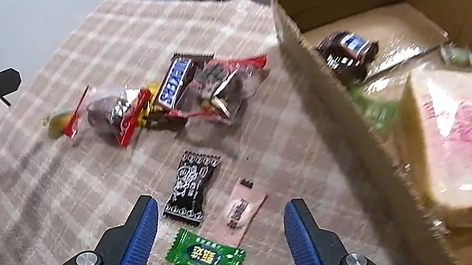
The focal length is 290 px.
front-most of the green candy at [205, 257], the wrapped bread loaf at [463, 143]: wrapped bread loaf
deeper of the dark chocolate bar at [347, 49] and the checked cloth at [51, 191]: checked cloth
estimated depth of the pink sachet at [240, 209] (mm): 183
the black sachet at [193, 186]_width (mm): 23
